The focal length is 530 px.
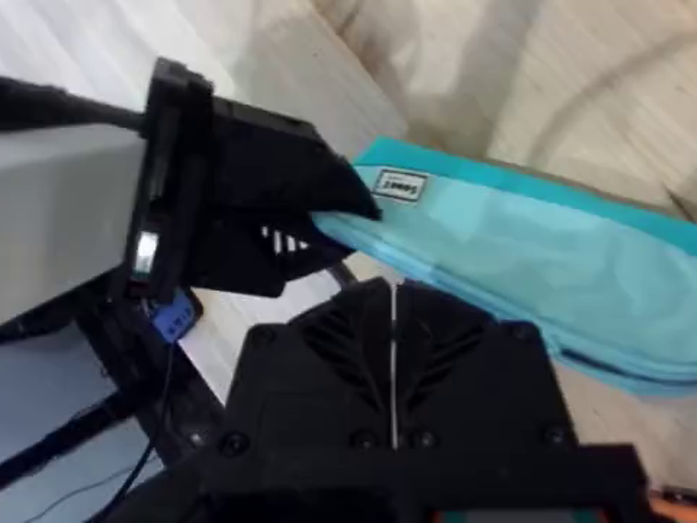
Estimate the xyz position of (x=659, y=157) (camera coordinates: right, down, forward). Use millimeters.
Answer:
(160, -54, 261)

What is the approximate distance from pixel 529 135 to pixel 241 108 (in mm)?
160

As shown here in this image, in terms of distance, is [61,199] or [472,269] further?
[472,269]

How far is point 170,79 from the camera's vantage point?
215mm

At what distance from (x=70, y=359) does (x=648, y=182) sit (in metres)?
2.122

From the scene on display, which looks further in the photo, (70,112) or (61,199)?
(70,112)

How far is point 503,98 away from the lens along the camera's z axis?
298 millimetres

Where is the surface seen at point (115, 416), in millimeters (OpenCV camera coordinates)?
(-657, 438, 1565)

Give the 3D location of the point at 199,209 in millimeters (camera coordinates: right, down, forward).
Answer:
(-64, -23, 237)

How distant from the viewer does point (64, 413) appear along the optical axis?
191.3 centimetres

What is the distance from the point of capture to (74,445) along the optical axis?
4.862 ft

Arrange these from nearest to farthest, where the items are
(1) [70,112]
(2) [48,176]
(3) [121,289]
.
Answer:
(2) [48,176]
(1) [70,112]
(3) [121,289]

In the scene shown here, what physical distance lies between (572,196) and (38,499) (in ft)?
6.212

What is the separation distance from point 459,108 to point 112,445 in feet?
6.191

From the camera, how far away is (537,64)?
0.925ft

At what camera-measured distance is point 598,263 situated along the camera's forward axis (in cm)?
23.8

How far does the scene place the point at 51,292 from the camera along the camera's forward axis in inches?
7.51

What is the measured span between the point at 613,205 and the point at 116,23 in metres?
0.427

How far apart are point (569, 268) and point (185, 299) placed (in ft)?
1.258

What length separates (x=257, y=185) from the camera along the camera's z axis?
24.8 cm

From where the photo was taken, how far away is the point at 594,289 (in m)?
0.231

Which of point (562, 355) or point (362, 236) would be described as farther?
point (362, 236)

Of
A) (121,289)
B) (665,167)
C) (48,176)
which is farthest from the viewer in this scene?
(665,167)
